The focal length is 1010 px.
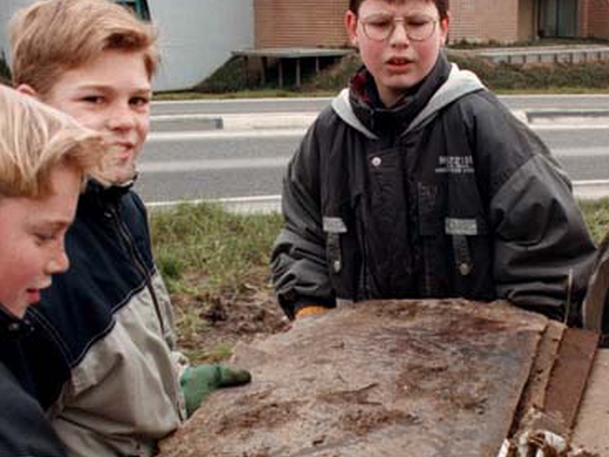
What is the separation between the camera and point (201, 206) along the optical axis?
25.9 ft

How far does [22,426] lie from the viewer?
1.45 metres

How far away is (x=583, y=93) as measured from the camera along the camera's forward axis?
22028mm

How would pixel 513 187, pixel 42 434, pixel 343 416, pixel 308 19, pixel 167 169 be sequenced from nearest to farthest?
1. pixel 42 434
2. pixel 343 416
3. pixel 513 187
4. pixel 167 169
5. pixel 308 19

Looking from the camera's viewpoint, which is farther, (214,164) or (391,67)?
(214,164)

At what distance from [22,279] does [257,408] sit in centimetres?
82

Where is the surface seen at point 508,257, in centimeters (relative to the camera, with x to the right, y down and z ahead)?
(61, 9, 301)

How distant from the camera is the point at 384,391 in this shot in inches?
90.6

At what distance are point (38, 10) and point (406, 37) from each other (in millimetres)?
1153

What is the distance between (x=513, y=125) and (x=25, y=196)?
6.13 feet

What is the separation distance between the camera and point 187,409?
2.49 meters

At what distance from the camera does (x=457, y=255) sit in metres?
3.08

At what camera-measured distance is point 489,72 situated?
25139mm

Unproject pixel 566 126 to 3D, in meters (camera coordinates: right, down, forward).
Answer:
(3.91, -1.52, 14.94)

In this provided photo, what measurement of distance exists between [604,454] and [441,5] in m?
1.60

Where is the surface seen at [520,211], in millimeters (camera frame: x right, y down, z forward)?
(636, -52, 2950)

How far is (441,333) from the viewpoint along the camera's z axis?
104 inches

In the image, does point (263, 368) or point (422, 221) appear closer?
point (263, 368)

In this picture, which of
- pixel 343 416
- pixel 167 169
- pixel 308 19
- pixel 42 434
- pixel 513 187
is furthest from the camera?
pixel 308 19

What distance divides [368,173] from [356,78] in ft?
1.07

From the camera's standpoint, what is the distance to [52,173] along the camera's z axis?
1607mm

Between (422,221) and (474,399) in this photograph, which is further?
(422,221)

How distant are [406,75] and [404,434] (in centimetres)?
137
